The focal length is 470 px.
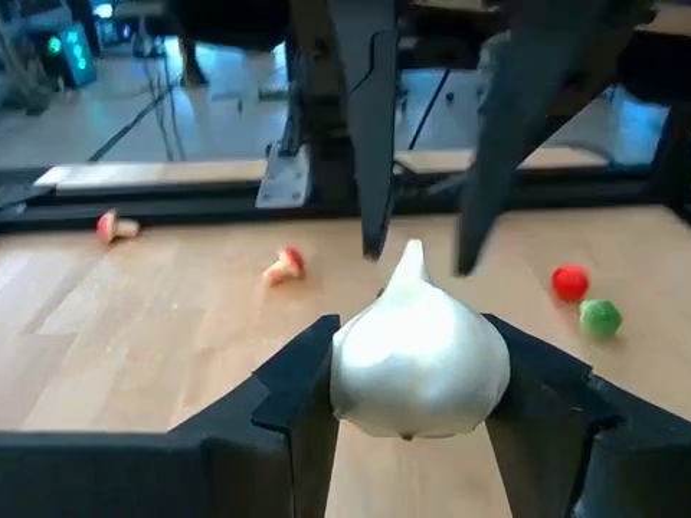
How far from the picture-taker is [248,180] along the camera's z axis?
54.6 cm

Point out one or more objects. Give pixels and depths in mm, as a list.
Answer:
- white bulb [418,361]: 75 mm

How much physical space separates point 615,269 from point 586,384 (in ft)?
1.293

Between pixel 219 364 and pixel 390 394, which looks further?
pixel 219 364

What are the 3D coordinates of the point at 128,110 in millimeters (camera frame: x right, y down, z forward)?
(-1716, -1182, 3765)

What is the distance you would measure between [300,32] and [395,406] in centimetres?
11.6

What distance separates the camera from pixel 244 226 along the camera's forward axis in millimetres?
497

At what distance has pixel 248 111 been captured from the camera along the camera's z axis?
3.587 m

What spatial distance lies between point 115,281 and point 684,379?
0.455 meters

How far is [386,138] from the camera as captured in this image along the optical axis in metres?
0.107

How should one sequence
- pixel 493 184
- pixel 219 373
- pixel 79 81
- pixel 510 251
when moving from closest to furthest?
pixel 493 184 < pixel 219 373 < pixel 510 251 < pixel 79 81

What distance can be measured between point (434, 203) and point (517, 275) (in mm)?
130

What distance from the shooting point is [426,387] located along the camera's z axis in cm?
7.4

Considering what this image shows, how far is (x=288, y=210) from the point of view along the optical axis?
492mm

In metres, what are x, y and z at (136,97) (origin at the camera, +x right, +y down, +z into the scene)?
(-1.790, -1.386, 4.059)

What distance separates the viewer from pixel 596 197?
49.8cm

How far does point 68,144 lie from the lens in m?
3.165

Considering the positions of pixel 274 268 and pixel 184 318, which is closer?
pixel 184 318
